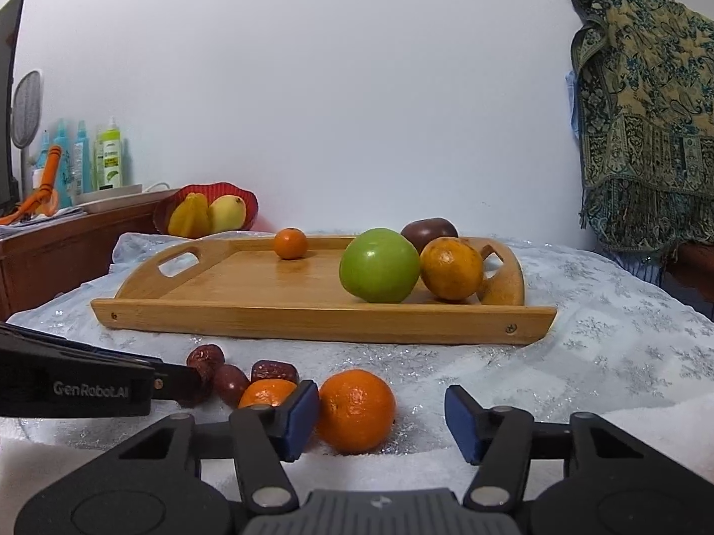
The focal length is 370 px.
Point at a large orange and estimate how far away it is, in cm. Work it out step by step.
Position in the image: (357, 404)
Endpoints: (353, 453), (359, 369)
Apparent size = √((359 - 353)² + (453 - 369)²) = 84 px
True size ≈ 4.0 cm
Distance = focal length · true size / apparent size = 370 · 4.0 / 84 = 17.6 cm
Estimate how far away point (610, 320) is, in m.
0.28
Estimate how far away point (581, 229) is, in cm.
76.5
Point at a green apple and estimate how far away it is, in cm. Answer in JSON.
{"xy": [380, 266], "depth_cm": 26.1}
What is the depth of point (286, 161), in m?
0.78
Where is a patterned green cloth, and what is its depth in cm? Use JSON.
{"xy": [667, 96], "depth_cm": 55.0}
